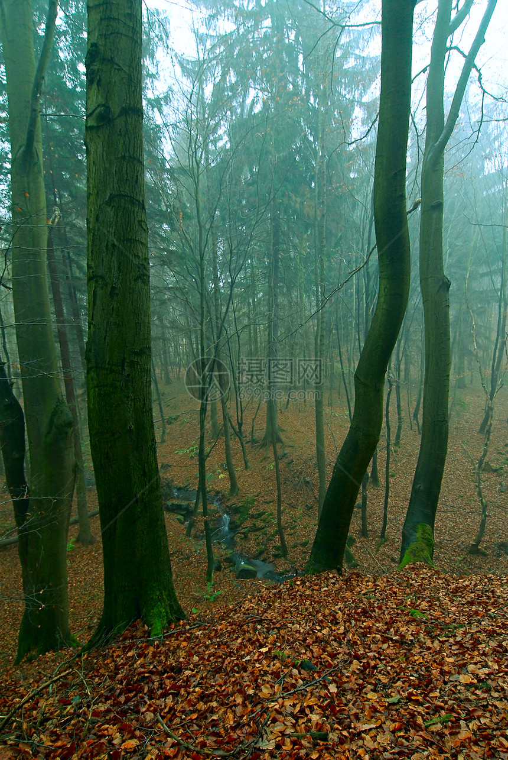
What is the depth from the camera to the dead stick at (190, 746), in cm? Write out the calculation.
Edges: (156, 716), (231, 755)
Physical size parallel to the image plane: about 39.1 cm
Apparent size = sqrt((231 - 156)^2 + (755 - 716)^2) = 85 px
Focal length: about 320 px
Distance from the camera = focal length * physical size / apparent size = 320 * 39.1 / 85 = 147.2 cm
